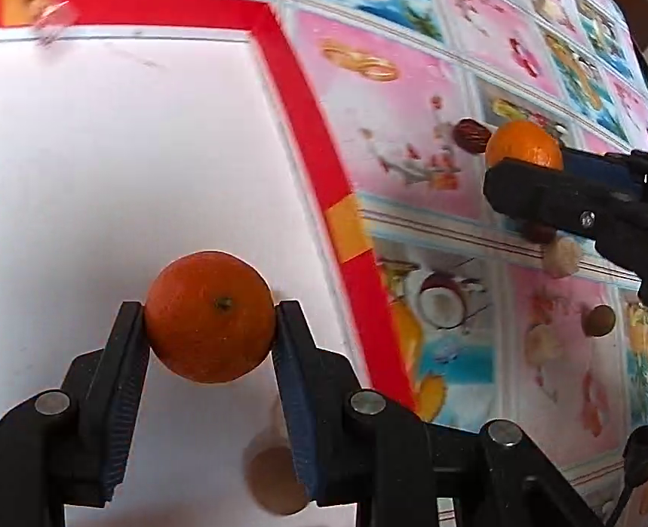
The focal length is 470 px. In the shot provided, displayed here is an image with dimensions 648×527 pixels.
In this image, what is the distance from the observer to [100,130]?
17.2 cm

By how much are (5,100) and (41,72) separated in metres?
0.022

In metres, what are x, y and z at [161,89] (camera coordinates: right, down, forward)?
(-0.073, -0.080, 0.194)

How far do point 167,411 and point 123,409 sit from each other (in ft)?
0.251

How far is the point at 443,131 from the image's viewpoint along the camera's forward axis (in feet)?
0.933

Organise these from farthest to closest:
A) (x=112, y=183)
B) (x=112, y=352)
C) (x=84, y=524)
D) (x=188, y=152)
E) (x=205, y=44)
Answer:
1. (x=205, y=44)
2. (x=188, y=152)
3. (x=112, y=183)
4. (x=84, y=524)
5. (x=112, y=352)

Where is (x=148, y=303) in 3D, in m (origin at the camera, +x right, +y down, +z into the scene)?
(-0.042, 0.011, 0.108)

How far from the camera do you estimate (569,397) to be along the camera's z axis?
0.264m

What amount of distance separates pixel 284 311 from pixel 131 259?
7.8 centimetres

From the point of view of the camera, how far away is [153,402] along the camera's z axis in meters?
0.152

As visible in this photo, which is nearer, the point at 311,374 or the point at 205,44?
the point at 311,374

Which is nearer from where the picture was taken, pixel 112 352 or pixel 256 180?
pixel 112 352

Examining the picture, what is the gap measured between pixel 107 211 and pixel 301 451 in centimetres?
12.5

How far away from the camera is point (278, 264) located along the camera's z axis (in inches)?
7.69

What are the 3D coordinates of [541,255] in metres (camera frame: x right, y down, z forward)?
(0.147, 0.000, 0.289)

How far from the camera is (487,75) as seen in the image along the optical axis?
0.334 m

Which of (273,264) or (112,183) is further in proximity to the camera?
(273,264)

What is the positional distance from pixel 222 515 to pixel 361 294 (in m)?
0.103

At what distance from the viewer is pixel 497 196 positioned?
149 millimetres

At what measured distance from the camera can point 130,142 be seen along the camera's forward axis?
0.178 m

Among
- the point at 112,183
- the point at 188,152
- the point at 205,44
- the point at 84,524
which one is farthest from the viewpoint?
the point at 205,44

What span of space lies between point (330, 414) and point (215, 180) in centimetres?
13.4

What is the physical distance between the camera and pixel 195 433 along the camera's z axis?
0.157 m
